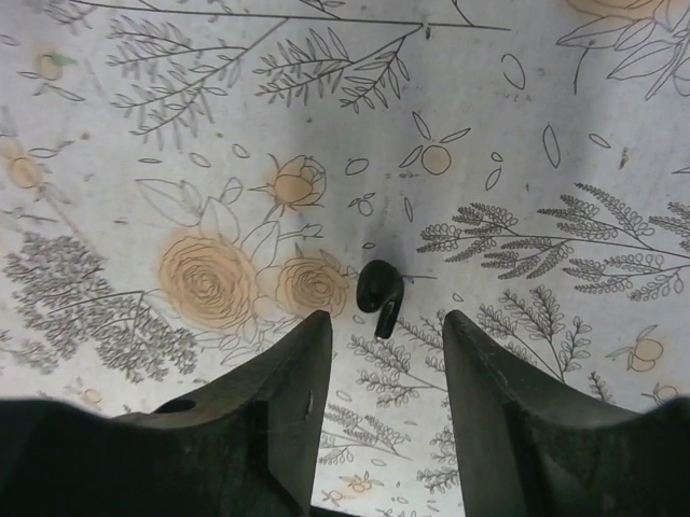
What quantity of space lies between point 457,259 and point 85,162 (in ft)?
0.45

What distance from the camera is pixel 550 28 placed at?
124 mm

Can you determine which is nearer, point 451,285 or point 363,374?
point 451,285

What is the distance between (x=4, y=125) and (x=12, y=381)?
0.403 feet

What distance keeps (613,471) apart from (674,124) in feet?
0.41

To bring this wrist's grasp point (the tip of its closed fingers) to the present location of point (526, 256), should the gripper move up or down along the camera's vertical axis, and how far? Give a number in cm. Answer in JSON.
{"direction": "up", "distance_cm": 2.1}

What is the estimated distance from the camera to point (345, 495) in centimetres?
21.2

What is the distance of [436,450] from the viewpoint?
7.48 inches

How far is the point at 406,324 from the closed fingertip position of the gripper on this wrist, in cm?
2.4

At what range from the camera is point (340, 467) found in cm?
20.6

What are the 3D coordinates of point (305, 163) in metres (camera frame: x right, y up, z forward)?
(-0.013, 0.031, 0.156)

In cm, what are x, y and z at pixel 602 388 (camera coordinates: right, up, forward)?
(9.4, -4.8, 16.2)

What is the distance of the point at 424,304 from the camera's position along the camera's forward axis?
0.543ft

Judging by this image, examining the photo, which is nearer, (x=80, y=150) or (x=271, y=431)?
(x=271, y=431)

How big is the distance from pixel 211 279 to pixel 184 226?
22 mm

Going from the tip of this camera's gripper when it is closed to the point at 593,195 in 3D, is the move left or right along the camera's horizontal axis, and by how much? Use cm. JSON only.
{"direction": "right", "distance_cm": 6.3}

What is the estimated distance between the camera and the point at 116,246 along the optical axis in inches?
7.35

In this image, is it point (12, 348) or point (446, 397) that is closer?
point (446, 397)

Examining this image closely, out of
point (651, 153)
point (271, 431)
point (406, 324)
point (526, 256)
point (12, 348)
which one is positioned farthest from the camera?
point (12, 348)

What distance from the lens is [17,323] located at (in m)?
0.21

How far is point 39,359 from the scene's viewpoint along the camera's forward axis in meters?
0.22

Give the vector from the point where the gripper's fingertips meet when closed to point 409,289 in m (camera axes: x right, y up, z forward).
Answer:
(0.009, 0.009, 0.016)

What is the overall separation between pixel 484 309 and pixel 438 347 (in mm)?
23

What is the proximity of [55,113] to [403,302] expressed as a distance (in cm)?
13.8

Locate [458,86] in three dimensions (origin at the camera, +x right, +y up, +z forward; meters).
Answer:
(0.034, 0.051, 0.136)

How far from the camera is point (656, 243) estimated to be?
0.14m

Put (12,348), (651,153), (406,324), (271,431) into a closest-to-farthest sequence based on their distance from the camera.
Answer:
1. (271,431)
2. (651,153)
3. (406,324)
4. (12,348)
